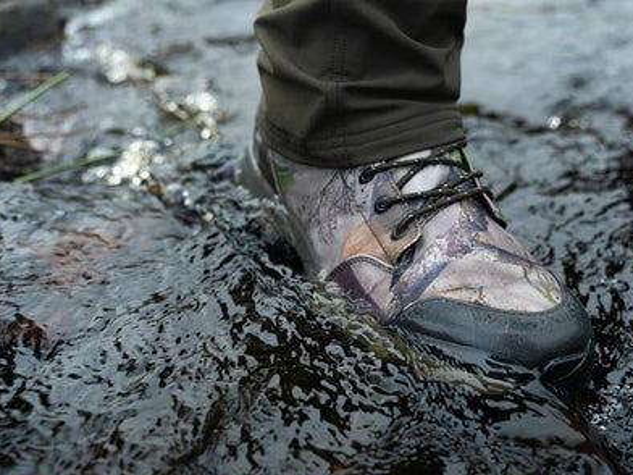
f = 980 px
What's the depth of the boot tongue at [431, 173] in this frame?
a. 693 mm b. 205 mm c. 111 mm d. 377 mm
a
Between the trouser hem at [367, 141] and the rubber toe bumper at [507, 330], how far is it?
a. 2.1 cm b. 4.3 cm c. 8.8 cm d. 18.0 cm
d
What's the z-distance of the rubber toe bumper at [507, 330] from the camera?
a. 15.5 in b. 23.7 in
b
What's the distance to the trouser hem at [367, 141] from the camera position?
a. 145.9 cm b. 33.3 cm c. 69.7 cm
c
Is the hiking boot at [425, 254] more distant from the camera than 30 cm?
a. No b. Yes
b
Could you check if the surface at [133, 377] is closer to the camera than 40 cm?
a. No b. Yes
a
